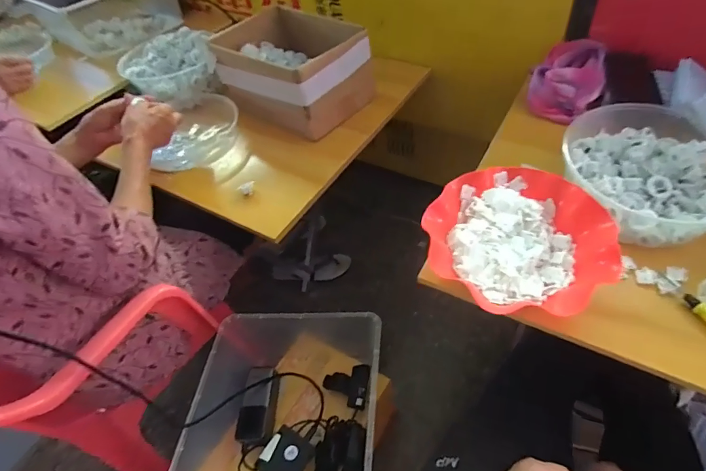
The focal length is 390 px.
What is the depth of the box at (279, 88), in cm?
83.7
